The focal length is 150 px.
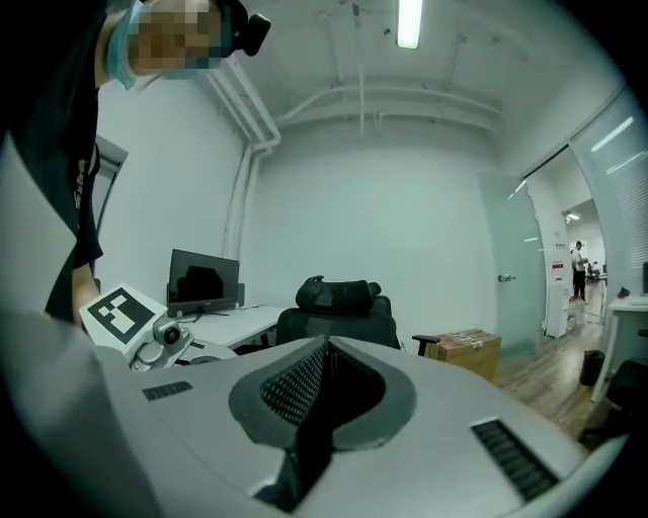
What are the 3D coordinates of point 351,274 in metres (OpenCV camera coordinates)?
(0.293, 0.149, 1.710)

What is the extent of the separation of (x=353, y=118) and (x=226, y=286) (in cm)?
310.3

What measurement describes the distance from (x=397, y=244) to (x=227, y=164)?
7.237ft

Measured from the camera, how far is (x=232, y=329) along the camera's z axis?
0.86 metres

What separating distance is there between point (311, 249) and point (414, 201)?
141.6 centimetres

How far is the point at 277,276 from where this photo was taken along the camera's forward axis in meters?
1.80

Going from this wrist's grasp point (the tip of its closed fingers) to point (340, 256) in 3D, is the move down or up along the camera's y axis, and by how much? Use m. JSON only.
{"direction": "up", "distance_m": 0.109}

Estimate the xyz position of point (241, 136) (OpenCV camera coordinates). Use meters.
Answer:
(-1.158, -1.727, 1.610)

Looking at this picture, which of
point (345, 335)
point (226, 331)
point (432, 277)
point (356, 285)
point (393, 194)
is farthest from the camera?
point (393, 194)

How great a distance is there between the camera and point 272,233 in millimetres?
1881

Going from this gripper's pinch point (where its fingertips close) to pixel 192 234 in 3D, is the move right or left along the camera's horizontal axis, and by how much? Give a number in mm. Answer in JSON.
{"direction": "left", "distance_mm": 1174}

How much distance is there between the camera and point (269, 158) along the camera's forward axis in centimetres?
208.4

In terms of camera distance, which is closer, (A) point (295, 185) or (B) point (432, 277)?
(B) point (432, 277)

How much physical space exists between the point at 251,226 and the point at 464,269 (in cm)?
275.8

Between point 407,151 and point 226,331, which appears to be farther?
point 407,151

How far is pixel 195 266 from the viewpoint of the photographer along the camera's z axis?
3.081 ft

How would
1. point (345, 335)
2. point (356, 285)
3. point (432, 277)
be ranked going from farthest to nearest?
point (432, 277) → point (356, 285) → point (345, 335)

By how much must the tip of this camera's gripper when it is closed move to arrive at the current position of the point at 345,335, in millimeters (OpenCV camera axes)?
(92, 264, 512)

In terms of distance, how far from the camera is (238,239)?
1.69m

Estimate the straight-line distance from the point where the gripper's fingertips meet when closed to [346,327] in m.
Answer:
0.59

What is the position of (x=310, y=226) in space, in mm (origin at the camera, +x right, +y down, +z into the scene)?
(-187, -429, 1836)

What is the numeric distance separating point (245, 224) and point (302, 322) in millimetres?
1588

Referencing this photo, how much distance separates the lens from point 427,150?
69.32 inches

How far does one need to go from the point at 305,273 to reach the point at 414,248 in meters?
1.30

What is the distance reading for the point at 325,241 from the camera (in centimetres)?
179.1

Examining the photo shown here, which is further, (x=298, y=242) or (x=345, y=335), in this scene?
(x=298, y=242)

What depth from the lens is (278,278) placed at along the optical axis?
1799 mm
